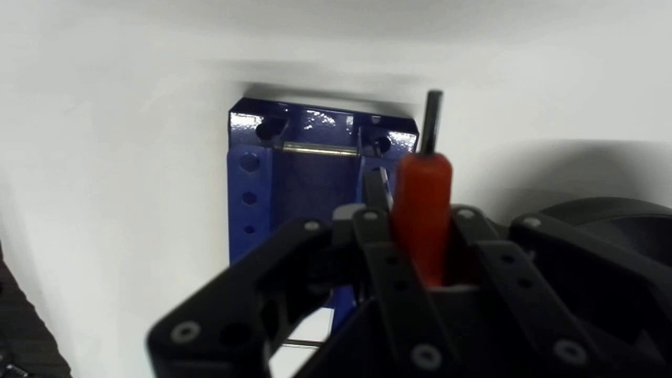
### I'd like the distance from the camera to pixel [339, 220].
around 0.134 m

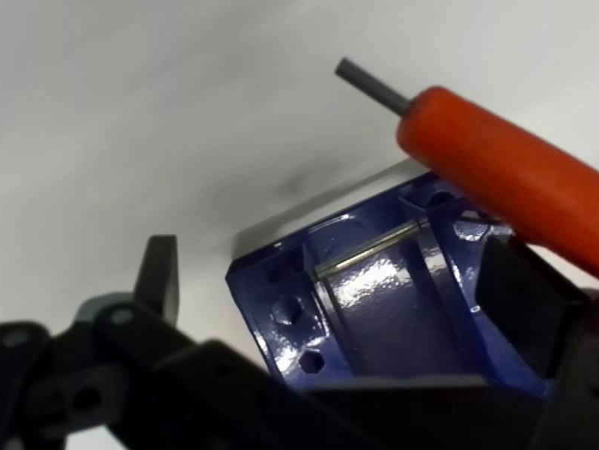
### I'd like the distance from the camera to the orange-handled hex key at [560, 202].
around 0.130 m

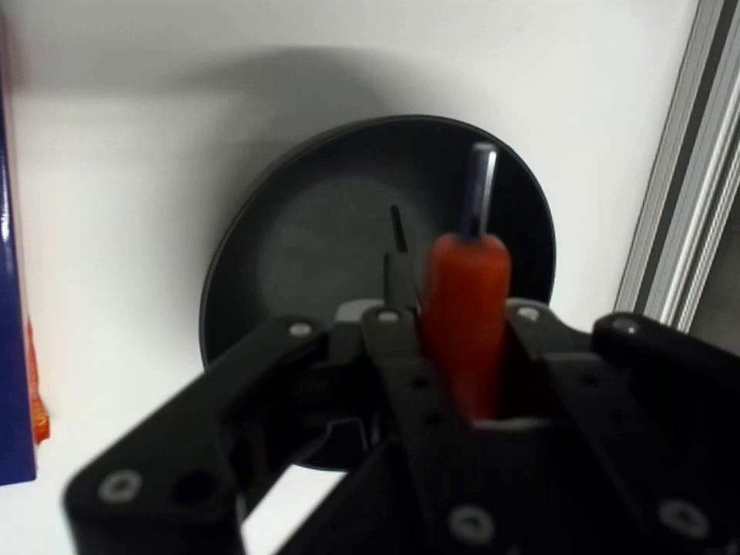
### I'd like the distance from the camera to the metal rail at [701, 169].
around 0.348 m

